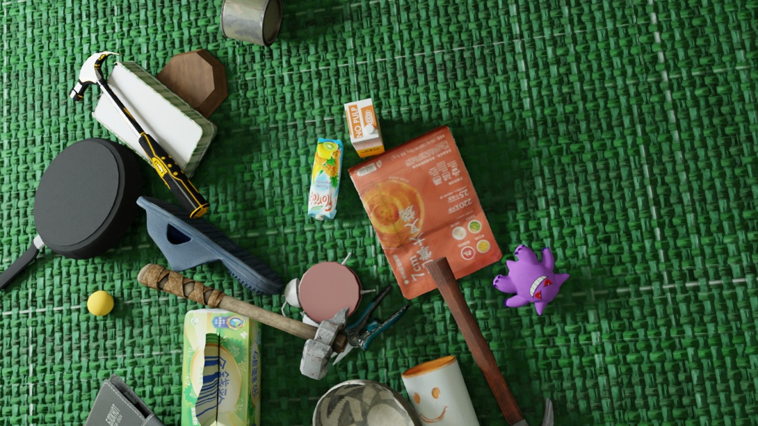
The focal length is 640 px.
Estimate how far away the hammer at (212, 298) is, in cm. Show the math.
Edges: (136, 279), (343, 328)
Actual size across the view ≈ 30.3 cm
Size in pixels = sqrt((343 - 136)^2 + (328 - 279)^2) = 213 px
Depth = focal length * actual size / size in pixels = 640 * 30.3 / 213 = 91.0 cm
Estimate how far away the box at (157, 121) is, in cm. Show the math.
Edges: (108, 78), (204, 155)
Actual size across the view ≈ 20.2 cm
Size in pixels = sqrt((204 - 108)^2 + (155 - 78)^2) = 123 px
Depth = focal length * actual size / size in pixels = 640 * 20.2 / 123 = 105.1 cm
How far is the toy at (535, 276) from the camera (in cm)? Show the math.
Edges: (549, 249), (507, 306)
Actual size across the view ≈ 10.3 cm
Size in pixels = sqrt((549 - 507)^2 + (306 - 249)^2) = 71 px
Depth = focal length * actual size / size in pixels = 640 * 10.3 / 71 = 92.8 cm
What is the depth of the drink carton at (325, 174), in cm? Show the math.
Edges: (329, 139), (320, 220)
Actual size across the view ≈ 12.9 cm
Size in pixels = sqrt((329 - 320)^2 + (220 - 139)^2) = 81 px
Depth = focal length * actual size / size in pixels = 640 * 12.9 / 81 = 101.9 cm
